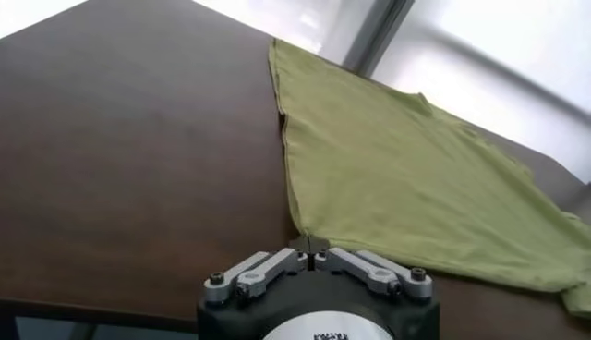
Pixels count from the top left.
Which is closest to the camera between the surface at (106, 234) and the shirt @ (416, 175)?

the surface at (106, 234)

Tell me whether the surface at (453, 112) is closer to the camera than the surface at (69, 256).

no

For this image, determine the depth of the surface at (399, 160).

roughly 42.6 cm

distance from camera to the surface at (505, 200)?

roughly 48.4 cm

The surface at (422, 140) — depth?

roughly 52.4 cm

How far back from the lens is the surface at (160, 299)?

roughly 16.3 cm

